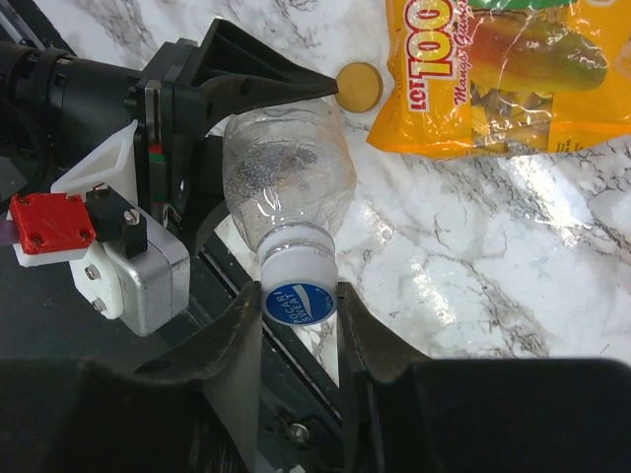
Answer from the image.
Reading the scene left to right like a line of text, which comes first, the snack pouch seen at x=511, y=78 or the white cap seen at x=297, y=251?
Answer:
The white cap
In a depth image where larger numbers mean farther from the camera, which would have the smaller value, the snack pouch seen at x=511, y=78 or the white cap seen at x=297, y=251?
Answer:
The white cap
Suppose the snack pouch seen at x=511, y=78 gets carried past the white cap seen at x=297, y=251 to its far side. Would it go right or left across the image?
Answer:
Left
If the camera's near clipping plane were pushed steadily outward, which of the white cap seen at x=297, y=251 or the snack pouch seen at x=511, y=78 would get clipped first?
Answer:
The white cap
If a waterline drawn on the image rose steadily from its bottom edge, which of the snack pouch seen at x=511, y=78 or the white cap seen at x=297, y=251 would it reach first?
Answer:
The white cap
